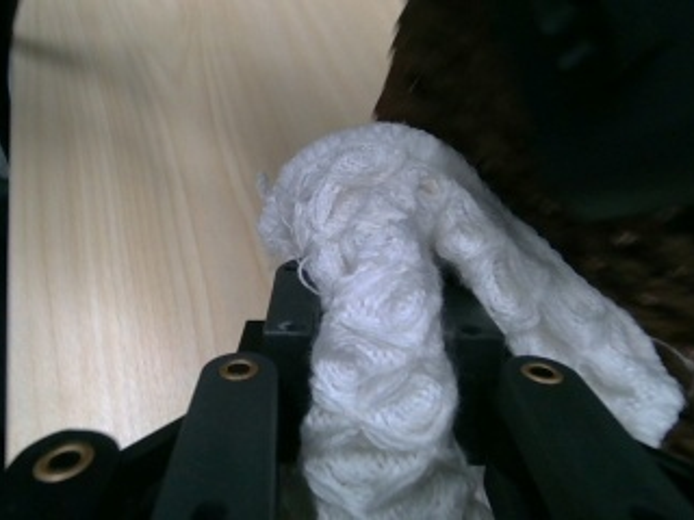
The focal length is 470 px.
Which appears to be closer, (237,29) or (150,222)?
(150,222)

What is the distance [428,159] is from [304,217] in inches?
0.98

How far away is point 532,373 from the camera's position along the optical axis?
7.1 centimetres

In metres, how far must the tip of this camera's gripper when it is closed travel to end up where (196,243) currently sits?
0.07

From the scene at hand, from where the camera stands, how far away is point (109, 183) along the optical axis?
17.1cm

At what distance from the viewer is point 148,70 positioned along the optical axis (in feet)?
0.68

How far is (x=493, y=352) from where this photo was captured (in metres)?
0.07

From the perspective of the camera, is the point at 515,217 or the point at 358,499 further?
the point at 515,217

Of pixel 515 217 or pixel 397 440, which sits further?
pixel 515 217

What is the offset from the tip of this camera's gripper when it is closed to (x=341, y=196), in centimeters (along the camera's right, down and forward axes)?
(-0.2, -1.8, -2.9)

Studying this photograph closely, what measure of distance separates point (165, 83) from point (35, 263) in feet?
0.33

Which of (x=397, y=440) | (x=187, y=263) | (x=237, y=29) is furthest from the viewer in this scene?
(x=237, y=29)

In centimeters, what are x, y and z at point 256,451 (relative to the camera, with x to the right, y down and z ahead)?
(-1.0, 2.2, 5.3)

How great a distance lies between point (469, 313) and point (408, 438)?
2.4 cm

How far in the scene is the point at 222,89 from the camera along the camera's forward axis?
0.682ft

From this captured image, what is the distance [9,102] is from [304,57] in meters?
0.13

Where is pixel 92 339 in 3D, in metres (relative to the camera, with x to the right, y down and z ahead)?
(-0.078, 0.024, 0.138)

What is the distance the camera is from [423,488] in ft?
0.23

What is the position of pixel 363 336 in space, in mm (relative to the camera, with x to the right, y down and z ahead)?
(2, 12, 73)

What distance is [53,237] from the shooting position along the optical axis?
0.508 ft

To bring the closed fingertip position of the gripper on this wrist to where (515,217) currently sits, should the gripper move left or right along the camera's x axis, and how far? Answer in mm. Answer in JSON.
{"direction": "right", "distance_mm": 32}

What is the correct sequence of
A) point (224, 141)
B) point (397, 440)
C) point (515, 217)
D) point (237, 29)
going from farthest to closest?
point (237, 29), point (224, 141), point (515, 217), point (397, 440)

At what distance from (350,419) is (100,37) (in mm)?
228

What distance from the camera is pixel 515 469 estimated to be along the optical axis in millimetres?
63

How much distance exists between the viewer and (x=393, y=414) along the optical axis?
0.07 m

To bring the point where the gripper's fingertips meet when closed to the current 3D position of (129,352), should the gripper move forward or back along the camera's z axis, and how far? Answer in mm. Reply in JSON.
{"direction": "forward", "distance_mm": 25}
